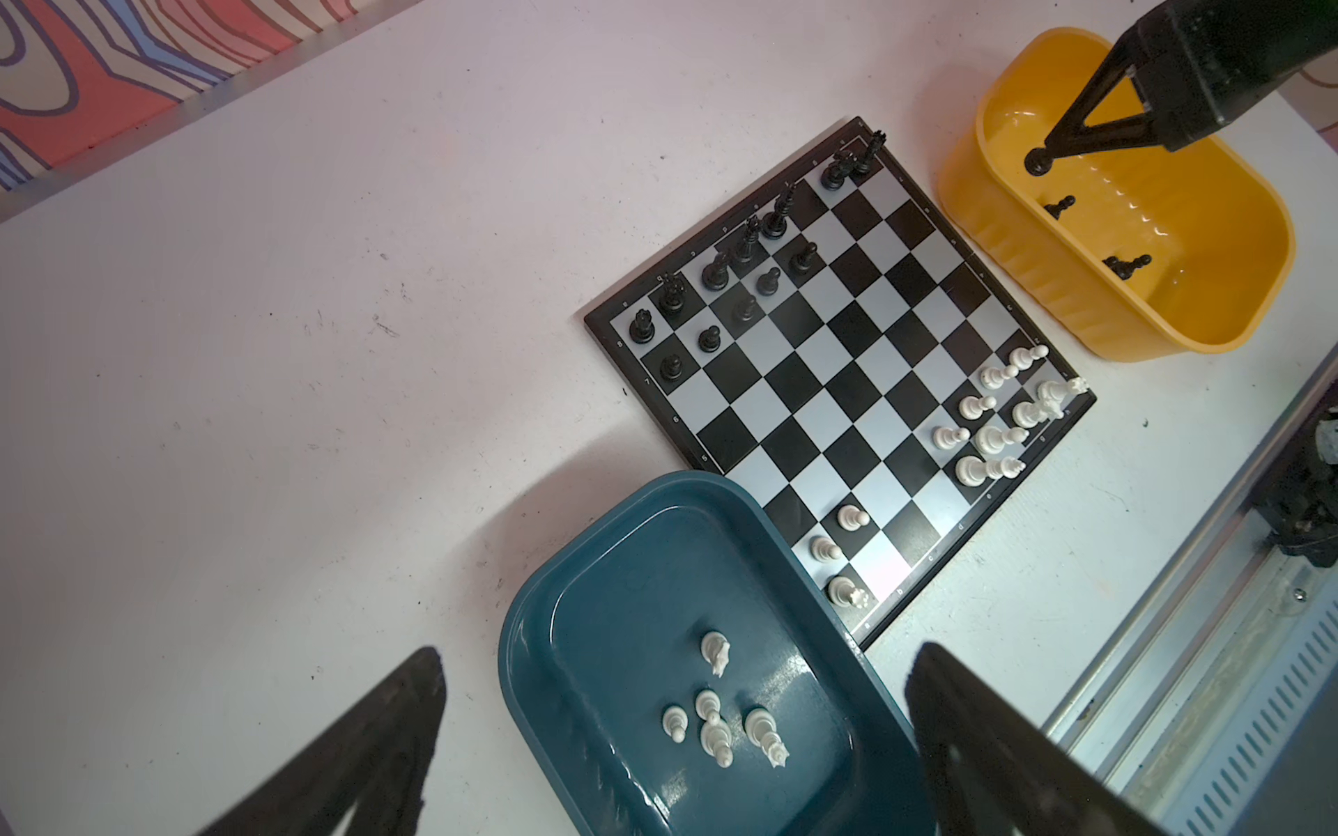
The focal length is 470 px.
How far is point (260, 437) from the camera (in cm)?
31.1
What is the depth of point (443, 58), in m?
0.379
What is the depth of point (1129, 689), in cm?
33.9
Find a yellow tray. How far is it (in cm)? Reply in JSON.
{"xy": [1187, 207], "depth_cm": 39.1}
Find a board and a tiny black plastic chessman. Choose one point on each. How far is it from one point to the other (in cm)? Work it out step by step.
Board: at (810, 407), depth ≈ 33.6 cm
Tiny black plastic chessman: at (773, 224), depth ≈ 34.8 cm
Difference in the image plane ≈ 13.0 cm
Depth difference = 34.8 - 33.6 = 1.2 cm
Distance = sqrt(difference in the image plane^2 + depth difference^2) = sqrt(13.0^2 + 1.2^2) = 13.1 cm
